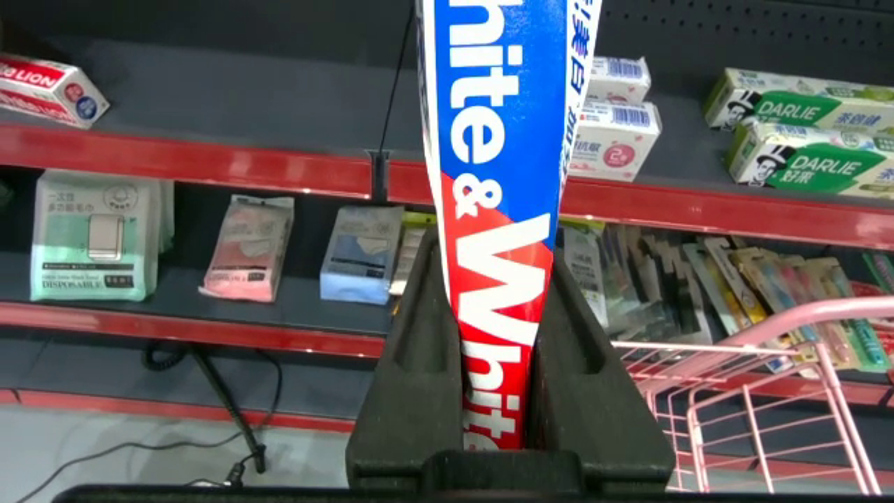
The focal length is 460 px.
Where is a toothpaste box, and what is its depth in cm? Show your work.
Pixel: (48, 90)
Edge pixels: (44, 117), (59, 63)
Apparent size = sqrt((59 - 44)^2 + (117 - 63)^2) = 56 px
True size: about 4.8 cm
Depth = focal length * true size / apparent size = 460 * 4.8 / 56 = 39.4 cm
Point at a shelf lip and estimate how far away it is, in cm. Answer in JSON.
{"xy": [35, 147], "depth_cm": 40.5}
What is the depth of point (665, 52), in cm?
54.7
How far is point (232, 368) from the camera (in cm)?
107.5
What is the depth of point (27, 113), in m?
0.399
